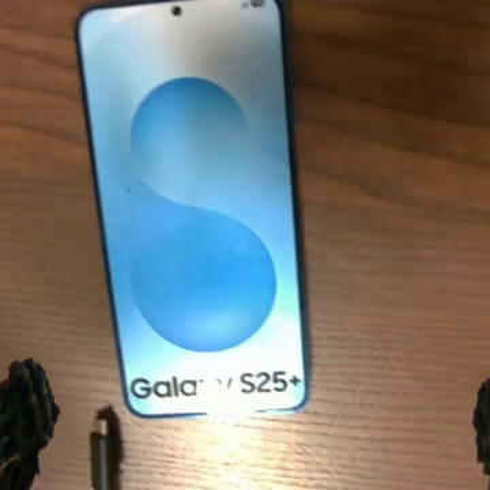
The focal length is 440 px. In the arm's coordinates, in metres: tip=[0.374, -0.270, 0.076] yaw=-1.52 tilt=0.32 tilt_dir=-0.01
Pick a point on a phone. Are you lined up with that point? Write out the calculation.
Phone: at (187, 93)
Going straight down, the gripper lands at: (258, 309)
Error right in the image ≈ -0.026 m
Error up in the image ≈ 0.078 m
Image right, in the arm's axes = (cos(yaw), sin(yaw)) = (cos(-1.52), sin(-1.52)) = (0.051, -0.999)
Image up, in the arm's axes = (-sin(yaw), cos(yaw)) = (0.999, 0.051)
Move = error right × image right + error up × image up = -0.026 × (0.051, -0.999) + 0.078 × (0.999, 0.051) = (0.077, 0.030) m
Goal = tip + move = (0.374, -0.270) + (0.077, 0.030) = (0.451, -0.240) m
Length of the move = √(0.077² + 0.030²) = 0.083 m
Lined up (within 0.02 m)? 0.083 ≥ 0.02, so no
